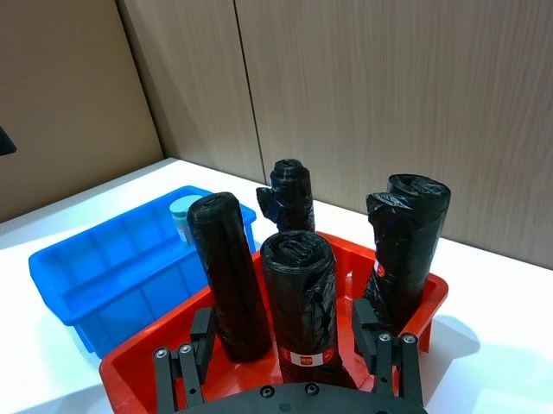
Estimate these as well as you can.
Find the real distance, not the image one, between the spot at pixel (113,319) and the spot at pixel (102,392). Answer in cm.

6.7 cm

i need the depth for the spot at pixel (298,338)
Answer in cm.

20.5 cm

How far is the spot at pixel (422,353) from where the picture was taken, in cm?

31.2 cm

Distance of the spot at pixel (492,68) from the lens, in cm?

33.6 cm

